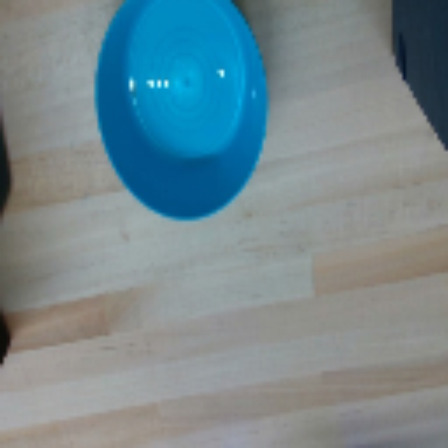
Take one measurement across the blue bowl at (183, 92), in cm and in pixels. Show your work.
Real size: about 12.8 cm
Edge pixels: (99, 110), (264, 110)
Size in the image = 264 - 99 = 165 px
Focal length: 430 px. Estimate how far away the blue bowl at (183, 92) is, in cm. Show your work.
Depth = focal length * real size / size in the image = 430 * 12.8 / 165 = 33.4 cm
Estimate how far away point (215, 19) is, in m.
0.331
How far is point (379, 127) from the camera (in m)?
0.357
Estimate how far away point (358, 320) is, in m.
0.420
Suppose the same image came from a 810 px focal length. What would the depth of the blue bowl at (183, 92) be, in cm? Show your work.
Depth = focal length * real size / size in the image = 810 * 12.8 / 165 = 62.8 cm
